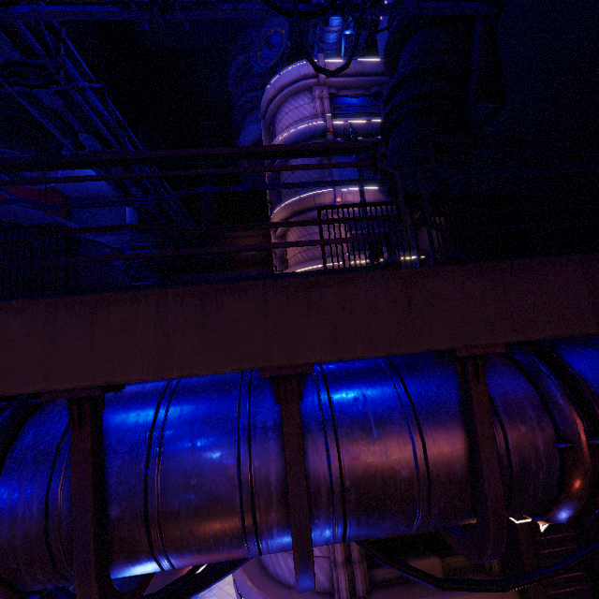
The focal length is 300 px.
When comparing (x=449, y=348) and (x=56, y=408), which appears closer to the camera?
(x=449, y=348)

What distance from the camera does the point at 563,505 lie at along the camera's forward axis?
261 centimetres

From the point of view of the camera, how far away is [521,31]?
7883 mm

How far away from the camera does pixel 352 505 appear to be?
241 centimetres

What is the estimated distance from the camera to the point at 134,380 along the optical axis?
2.12 meters

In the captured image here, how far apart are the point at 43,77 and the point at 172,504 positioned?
1725cm

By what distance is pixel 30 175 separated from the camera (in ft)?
104

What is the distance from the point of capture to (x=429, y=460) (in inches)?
97.0

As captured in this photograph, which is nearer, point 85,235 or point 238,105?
point 85,235

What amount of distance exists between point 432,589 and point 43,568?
11519 mm

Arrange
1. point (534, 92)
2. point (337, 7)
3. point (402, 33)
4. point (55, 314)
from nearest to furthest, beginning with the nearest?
point (55, 314) < point (534, 92) < point (337, 7) < point (402, 33)

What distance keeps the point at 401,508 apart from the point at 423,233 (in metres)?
18.0

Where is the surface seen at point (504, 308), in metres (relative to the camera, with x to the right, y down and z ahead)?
(1.63, 0.07, 2.38)

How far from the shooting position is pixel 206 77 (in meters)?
54.1

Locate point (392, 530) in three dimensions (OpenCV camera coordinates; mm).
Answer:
(801, 1984, 2576)

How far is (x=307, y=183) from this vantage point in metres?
2.67

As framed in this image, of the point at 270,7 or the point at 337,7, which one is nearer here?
the point at 270,7

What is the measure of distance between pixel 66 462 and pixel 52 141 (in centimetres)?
4226

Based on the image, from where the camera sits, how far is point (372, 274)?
2357mm

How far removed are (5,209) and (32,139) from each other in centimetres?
2969

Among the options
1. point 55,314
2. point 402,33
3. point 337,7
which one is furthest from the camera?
point 402,33

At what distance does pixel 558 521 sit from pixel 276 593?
10616mm

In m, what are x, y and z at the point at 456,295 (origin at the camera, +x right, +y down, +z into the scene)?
(1.24, -0.03, 2.37)
